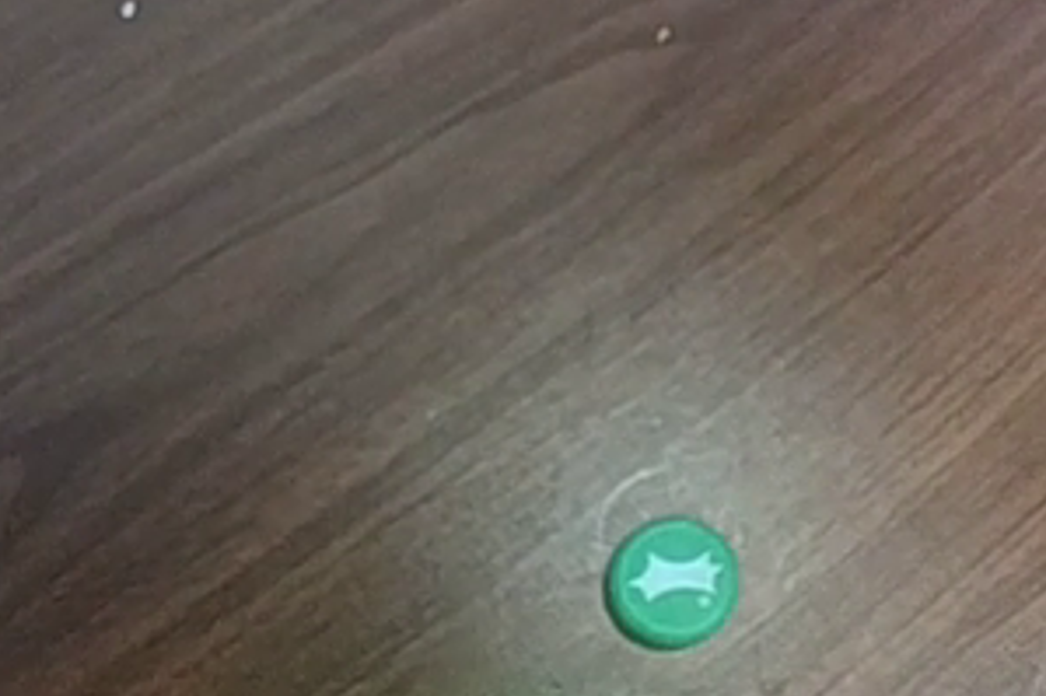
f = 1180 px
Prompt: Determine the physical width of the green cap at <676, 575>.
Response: 0.029 m

